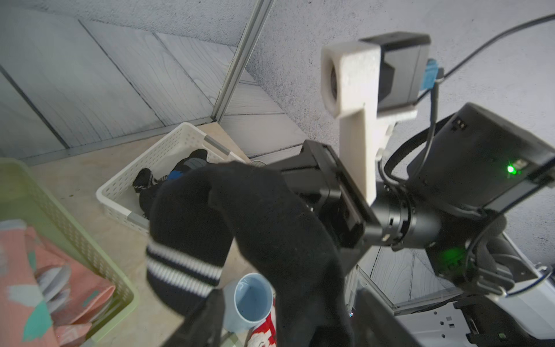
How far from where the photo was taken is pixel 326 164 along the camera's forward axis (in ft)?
0.459

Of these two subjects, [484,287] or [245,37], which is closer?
[484,287]

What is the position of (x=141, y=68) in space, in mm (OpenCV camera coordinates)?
(-328, -248, 446)

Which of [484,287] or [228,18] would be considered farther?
[228,18]

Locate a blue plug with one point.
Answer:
[428,75]

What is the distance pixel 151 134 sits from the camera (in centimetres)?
56.0

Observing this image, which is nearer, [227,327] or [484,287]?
[484,287]

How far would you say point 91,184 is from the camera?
406mm

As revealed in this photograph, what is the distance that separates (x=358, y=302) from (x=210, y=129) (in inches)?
28.95

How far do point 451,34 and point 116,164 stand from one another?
31.63 inches

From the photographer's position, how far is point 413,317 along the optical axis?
0.386 meters

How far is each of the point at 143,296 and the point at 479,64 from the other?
814 millimetres

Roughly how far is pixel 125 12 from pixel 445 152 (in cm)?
53.2

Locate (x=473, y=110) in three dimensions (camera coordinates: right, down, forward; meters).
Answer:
(0.120, -0.044, 0.123)

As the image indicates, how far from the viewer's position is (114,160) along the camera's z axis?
45.7 cm

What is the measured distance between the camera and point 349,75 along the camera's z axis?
8.5 centimetres

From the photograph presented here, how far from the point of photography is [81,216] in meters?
0.369

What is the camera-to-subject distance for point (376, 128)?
98 millimetres
